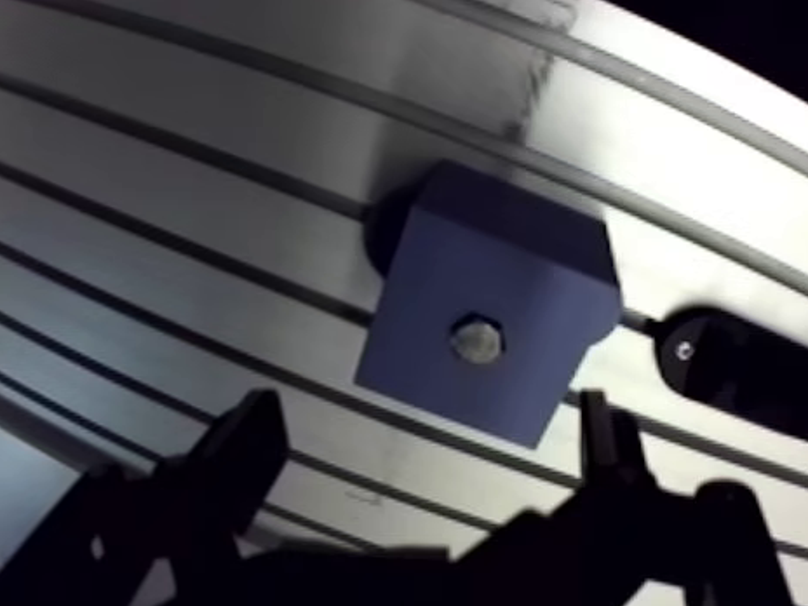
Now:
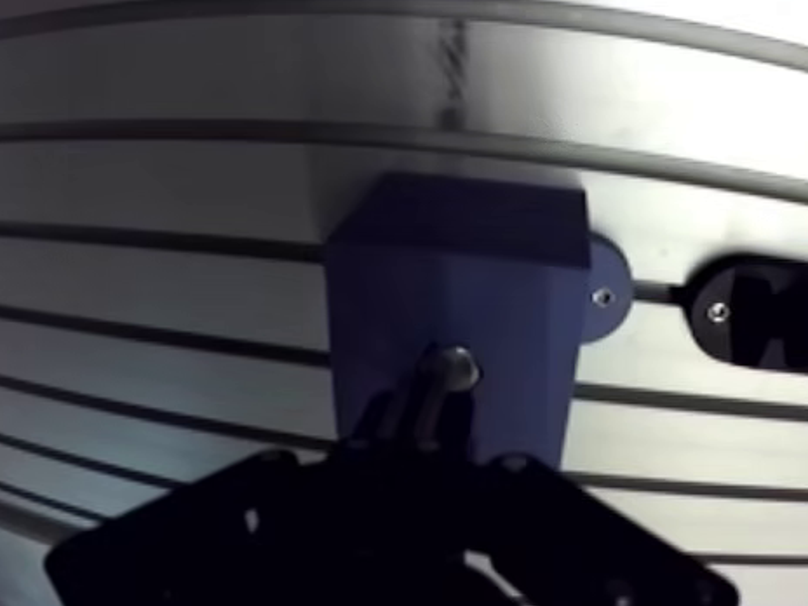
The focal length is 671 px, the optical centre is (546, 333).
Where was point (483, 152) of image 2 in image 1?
[531, 168]
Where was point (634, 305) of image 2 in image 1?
[617, 328]
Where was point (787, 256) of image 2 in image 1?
[750, 320]
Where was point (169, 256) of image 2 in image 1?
[216, 175]
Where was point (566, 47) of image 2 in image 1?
[626, 103]
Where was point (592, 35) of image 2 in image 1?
[648, 99]
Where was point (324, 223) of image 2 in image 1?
[375, 187]
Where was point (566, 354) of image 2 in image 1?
[576, 351]
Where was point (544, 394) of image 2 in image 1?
[547, 379]
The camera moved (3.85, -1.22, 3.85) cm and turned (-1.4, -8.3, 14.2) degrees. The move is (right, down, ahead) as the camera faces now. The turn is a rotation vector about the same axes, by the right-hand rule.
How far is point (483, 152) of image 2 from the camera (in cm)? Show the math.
In image 1: (531, 168)
Lens distortion: small
Corrected for the turn = (531, 168) rotated by (1.4, 8.3, -14.2) degrees = (585, 147)
Disparity in x = 585 - 483 = 102 px
Pixels from centre = 585 - 546 = 39 px
Depth = (focal length * move right - pixels from centre * move ahead) / disparity = (671 * 3.85 - 39 * 3.85) / 102 = (2583.35 - 150.15) / 102 = 2433.2 / 102 = 23.9 cm
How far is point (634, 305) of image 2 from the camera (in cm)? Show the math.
In image 1: (617, 328)
Lens distortion: small
Corrected for the turn = (617, 328) rotated by (1.4, 8.3, -14.2) degrees = (711, 281)
Disparity in x = 711 - 634 = 77 px
Pixels from centre = 711 - 546 = 165 px
Depth = (focal length * move right - pixels from centre * move ahead) / disparity = (671 * 3.85 - 165 * 3.85) / 77 = (2583.35 - 635.25) / 77 = 1948.1 / 77 = 25.3 cm
